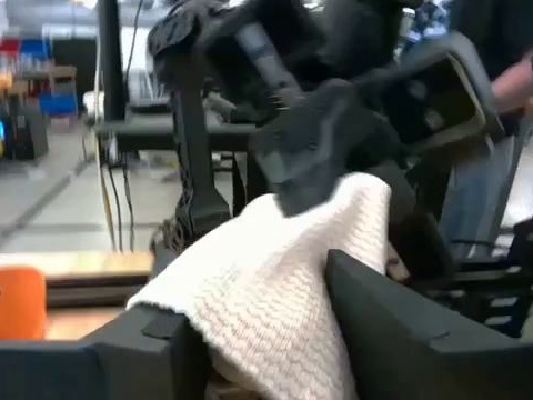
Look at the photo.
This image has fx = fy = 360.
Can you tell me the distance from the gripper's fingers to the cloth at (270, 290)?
2.3cm
